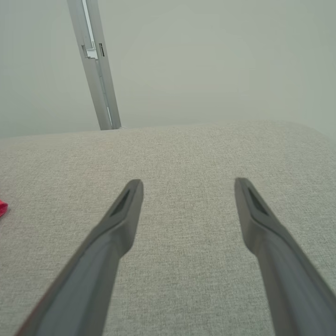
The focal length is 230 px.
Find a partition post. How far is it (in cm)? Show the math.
Position in the image: (94, 65)
Endpoints: (83, 66), (108, 61)
Apparent size = sqrt((108 - 83)^2 + (66 - 61)^2) = 25 px
Real size: about 7.6 cm
Depth = focal length * real size / apparent size = 230 * 7.6 / 25 = 69.9 cm
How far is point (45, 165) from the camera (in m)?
0.340
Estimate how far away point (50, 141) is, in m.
0.423
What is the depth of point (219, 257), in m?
0.211
